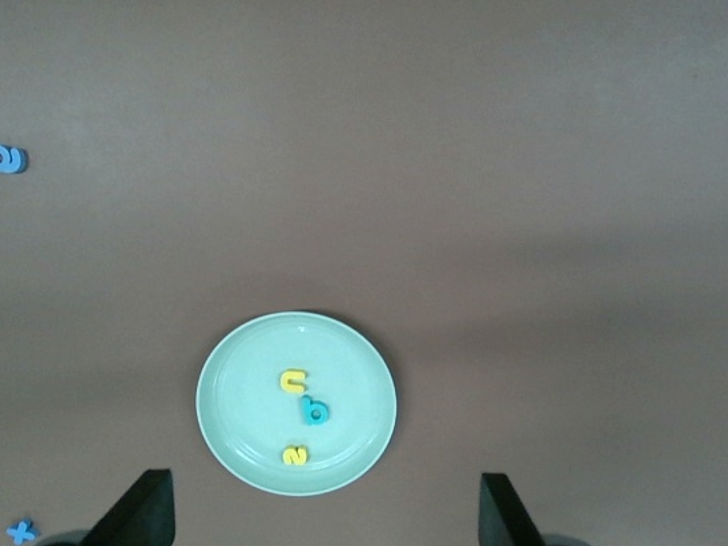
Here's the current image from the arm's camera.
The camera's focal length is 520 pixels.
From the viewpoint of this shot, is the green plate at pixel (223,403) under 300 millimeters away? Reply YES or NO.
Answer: NO
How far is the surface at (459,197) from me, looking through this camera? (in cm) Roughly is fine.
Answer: About 50 centimeters.
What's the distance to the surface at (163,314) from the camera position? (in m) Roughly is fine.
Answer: It's roughly 0.52 meters from the lens.
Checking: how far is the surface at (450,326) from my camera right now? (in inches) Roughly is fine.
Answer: Maybe 21 inches.
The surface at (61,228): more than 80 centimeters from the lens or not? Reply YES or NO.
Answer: NO
